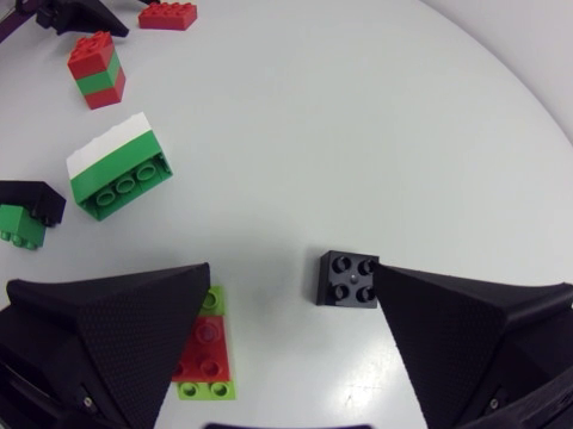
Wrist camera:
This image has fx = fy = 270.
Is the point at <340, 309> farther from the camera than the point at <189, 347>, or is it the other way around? the point at <340, 309>
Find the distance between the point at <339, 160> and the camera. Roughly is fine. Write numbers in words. nineteen centimetres
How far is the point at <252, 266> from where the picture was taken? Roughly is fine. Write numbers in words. sixteen centimetres
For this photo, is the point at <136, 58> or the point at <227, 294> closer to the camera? the point at <227, 294>
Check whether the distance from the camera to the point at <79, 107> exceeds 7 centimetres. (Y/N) Y
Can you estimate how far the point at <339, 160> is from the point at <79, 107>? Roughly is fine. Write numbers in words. twenty-four centimetres
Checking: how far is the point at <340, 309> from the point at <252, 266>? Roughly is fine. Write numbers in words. six centimetres
